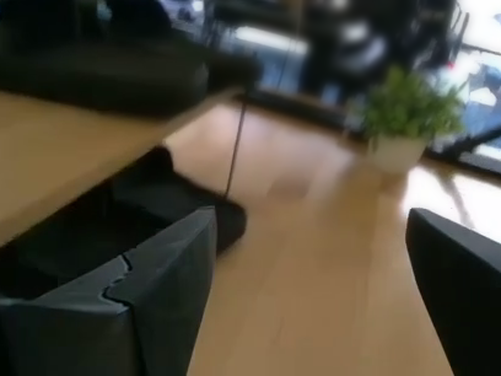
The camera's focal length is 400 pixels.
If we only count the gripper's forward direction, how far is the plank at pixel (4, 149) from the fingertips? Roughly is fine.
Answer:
about 10 centimetres
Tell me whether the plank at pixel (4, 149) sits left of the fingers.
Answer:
yes
